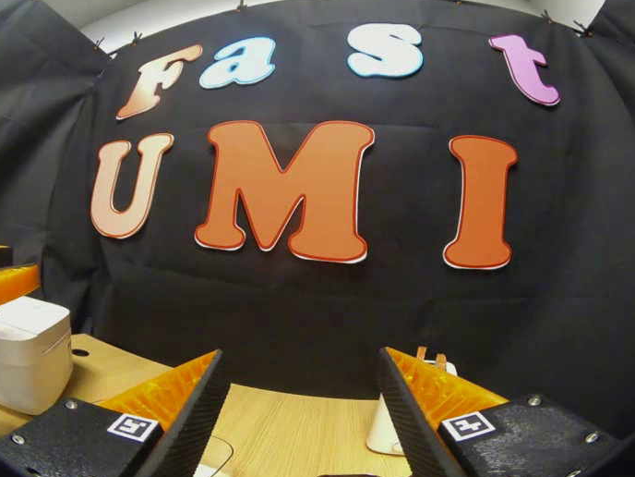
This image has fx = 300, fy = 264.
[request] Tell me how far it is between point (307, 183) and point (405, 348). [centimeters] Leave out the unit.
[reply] 42.3
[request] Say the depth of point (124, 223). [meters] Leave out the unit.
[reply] 0.628
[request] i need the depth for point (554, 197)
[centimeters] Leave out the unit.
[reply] 48.7
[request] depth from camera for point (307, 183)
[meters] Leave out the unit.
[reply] 0.553
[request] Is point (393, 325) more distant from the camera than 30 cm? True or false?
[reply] True.
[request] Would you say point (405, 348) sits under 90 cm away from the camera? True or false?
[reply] True.
